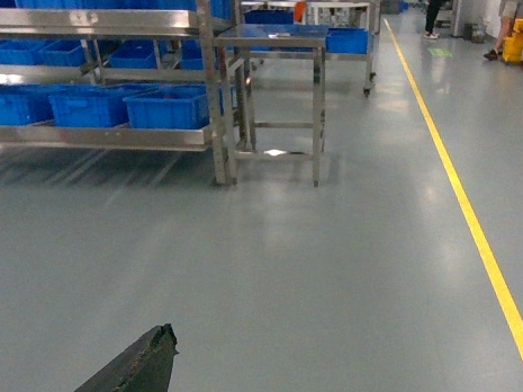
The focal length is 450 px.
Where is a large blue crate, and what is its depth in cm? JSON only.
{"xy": [180, 107], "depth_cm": 222.5}
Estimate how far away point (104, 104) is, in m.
2.29
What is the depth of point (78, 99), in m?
2.29
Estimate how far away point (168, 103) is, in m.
2.23
